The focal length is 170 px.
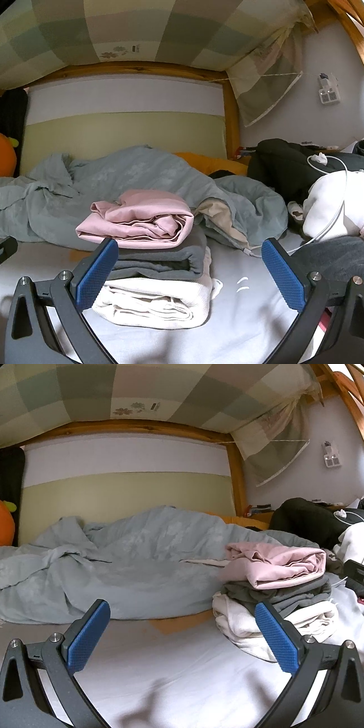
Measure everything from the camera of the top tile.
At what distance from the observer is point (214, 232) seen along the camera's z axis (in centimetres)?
34.6

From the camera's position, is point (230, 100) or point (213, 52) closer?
point (213, 52)

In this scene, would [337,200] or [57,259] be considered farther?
[57,259]

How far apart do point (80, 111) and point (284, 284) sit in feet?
3.818

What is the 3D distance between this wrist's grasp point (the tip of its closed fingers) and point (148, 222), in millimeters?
63

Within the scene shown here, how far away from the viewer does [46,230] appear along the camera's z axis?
352mm

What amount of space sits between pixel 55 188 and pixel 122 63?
0.852 meters

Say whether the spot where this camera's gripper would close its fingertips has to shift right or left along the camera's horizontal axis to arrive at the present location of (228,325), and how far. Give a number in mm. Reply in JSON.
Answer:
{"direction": "right", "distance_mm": 40}

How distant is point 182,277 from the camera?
160 mm

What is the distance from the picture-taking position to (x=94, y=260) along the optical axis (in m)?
0.077

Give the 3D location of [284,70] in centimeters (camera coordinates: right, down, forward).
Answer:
(48.2, -55.1, 59.2)

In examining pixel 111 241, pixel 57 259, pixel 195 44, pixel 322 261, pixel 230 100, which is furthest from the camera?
pixel 230 100

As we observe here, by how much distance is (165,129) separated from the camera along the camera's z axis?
1036 millimetres

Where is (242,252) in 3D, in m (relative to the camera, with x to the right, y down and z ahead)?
(0.115, 0.135, 0.294)

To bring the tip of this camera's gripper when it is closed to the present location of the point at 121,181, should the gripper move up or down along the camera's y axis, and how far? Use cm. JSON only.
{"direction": "up", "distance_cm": 4.4}

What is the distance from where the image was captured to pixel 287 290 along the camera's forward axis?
62 mm

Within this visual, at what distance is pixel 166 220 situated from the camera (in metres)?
0.171

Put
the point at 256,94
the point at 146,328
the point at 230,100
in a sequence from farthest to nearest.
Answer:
the point at 230,100, the point at 256,94, the point at 146,328

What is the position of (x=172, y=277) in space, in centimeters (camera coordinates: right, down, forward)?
(-1.1, 9.9, 16.0)

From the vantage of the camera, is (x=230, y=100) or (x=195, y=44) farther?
(x=230, y=100)

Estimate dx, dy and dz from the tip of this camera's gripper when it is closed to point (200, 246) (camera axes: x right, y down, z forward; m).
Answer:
(0.012, 0.030, 0.052)

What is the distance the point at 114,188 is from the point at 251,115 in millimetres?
815

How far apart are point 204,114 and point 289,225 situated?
95.5 centimetres

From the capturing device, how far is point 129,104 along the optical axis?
96.2cm

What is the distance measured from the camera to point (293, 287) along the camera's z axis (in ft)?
0.187

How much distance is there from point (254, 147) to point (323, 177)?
2.418 ft

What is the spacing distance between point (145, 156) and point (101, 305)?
63.1 cm
